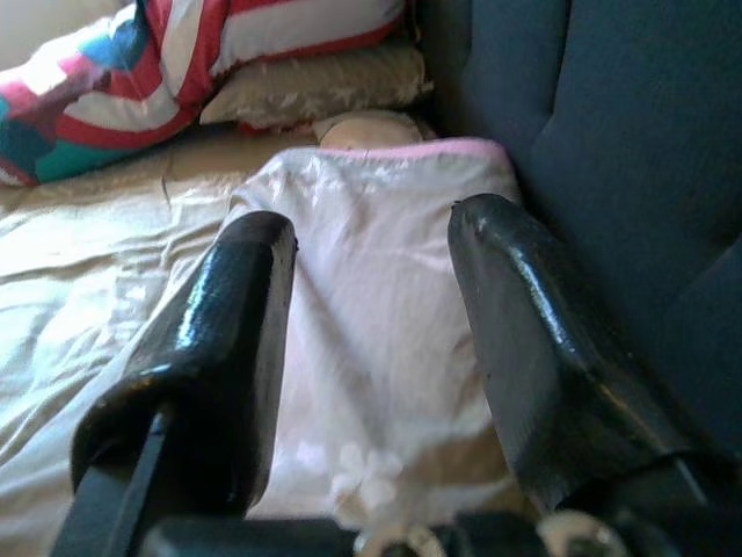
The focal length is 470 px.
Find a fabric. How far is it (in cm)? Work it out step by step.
Pixel: (284, 93)
Endpoints: (206, 106), (425, 69)
Size in the image = sqrt((425 - 206)**2 + (106 - 69)**2) = 222 px
True size ~ 40.4 cm
Distance = focal length * true size / size in the image = 470 * 40.4 / 222 = 85.5 cm
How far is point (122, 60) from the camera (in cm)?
78.9
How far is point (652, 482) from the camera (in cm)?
6.2
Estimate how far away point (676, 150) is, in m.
0.34
